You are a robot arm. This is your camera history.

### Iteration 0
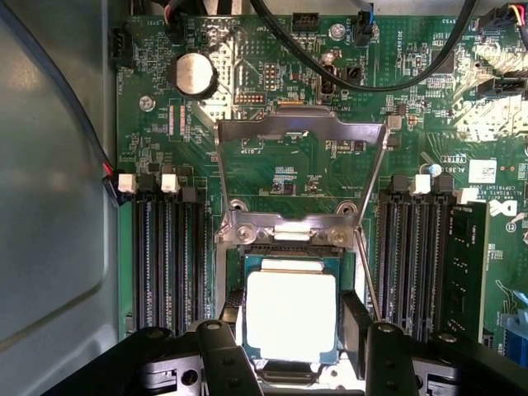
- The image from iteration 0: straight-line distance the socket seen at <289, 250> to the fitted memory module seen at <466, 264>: 3.1 inches

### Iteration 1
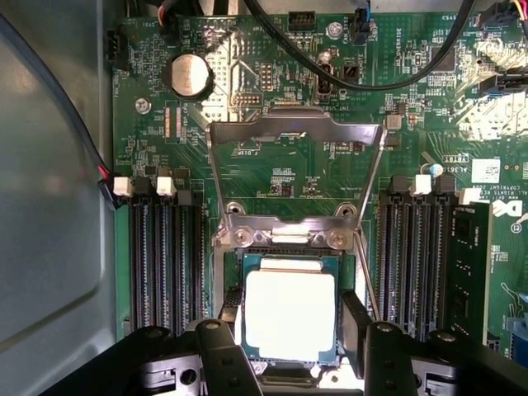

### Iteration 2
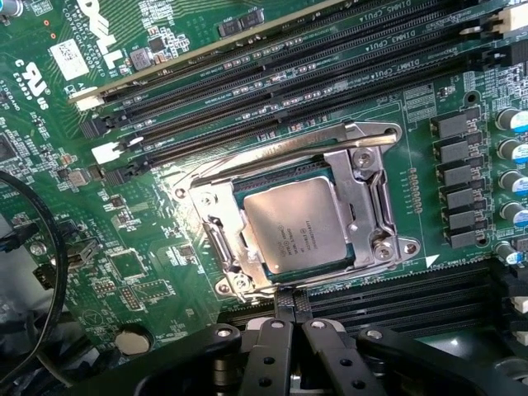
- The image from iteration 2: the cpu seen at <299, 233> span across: 1.5 inches
